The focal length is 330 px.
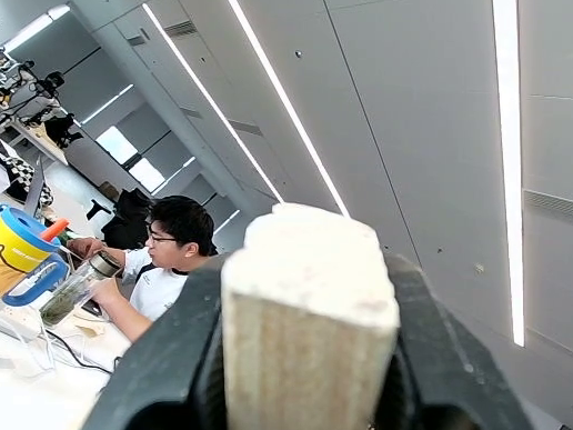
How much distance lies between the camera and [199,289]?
0.070 meters

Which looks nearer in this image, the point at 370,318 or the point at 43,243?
the point at 370,318

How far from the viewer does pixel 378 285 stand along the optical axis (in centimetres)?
6.0

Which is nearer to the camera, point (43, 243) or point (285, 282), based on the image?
point (285, 282)

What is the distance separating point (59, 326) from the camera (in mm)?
762

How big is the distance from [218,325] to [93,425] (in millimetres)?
23

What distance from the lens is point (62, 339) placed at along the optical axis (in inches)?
27.65

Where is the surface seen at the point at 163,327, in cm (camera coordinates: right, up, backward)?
(-2.2, -2.0, -6.1)

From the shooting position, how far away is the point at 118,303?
3.333ft

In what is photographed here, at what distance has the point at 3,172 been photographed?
1.114 metres

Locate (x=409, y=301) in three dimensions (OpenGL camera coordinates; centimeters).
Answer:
(2.4, -1.7, -6.4)

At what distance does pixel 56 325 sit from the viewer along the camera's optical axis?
75.0 centimetres

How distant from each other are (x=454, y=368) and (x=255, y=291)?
34 mm

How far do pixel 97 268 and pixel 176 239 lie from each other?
0.375m

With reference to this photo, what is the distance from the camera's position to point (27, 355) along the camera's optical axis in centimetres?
59.4

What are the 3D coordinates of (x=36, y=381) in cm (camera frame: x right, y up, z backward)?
(-41.1, -27.4, -55.7)

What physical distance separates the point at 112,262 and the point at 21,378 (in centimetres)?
28.6

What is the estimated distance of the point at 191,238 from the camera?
1.149 meters

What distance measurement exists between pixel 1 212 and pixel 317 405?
0.567 meters

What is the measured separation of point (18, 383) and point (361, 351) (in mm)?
676
